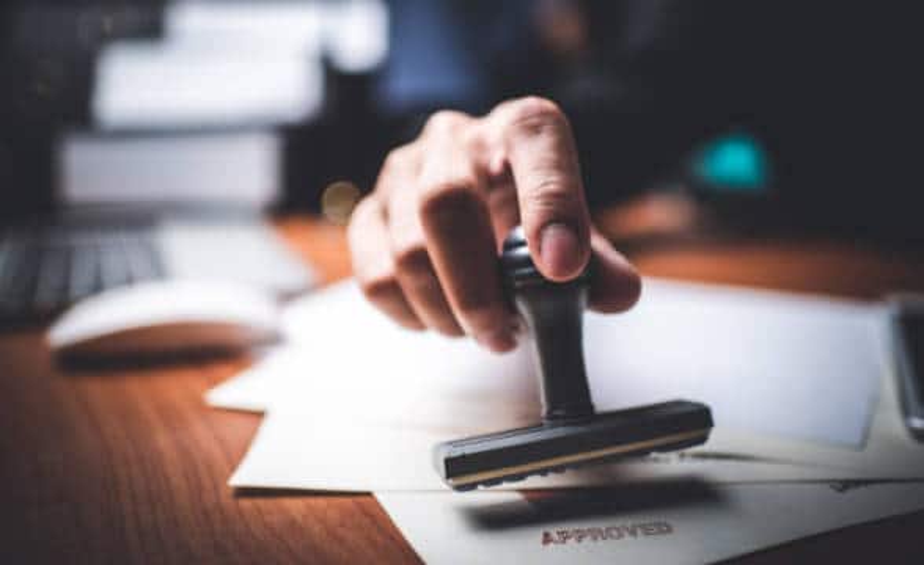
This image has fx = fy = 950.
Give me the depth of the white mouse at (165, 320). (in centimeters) 43.8
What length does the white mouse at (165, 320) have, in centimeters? 10.8
